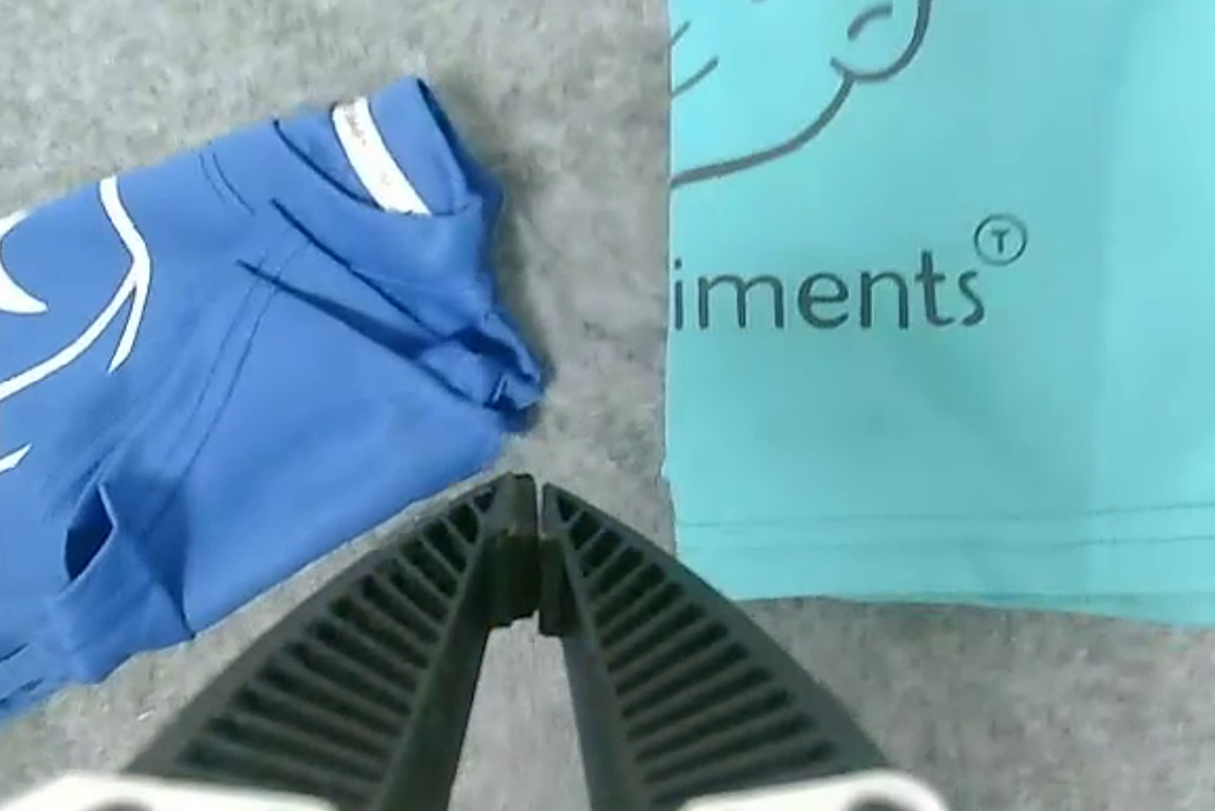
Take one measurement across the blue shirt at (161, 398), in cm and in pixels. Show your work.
Real size ≈ 13.0 cm
Edge pixels: (62, 196), (256, 593)
Size in pixels = √((256 − 62)² + (593 − 196)²) = 442 px
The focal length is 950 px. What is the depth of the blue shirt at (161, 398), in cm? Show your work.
Distance = focal length × real size ÷ size in pixels = 950 × 13.0 ÷ 442 = 27.9 cm
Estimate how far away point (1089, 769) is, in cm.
25.0
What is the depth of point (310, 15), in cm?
30.1
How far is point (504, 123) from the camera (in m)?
0.29
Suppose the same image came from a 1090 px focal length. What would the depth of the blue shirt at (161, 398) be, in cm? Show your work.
Distance = focal length × real size ÷ size in pixels = 1090 × 13.0 ÷ 442 = 32.1 cm
